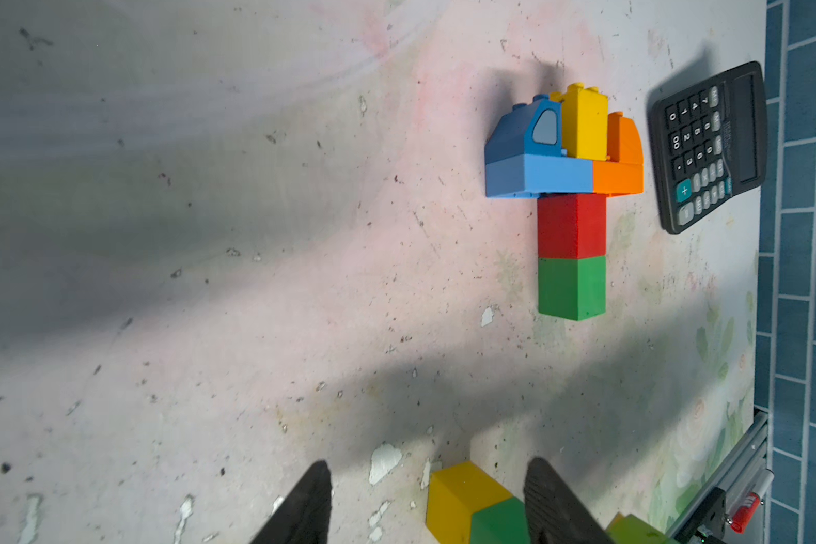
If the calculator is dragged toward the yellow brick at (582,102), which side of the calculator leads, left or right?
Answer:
Left
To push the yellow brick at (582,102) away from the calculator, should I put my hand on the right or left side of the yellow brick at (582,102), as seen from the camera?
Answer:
Right
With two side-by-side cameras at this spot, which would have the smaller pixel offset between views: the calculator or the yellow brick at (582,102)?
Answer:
The calculator
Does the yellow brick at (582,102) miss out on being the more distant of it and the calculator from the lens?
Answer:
Yes
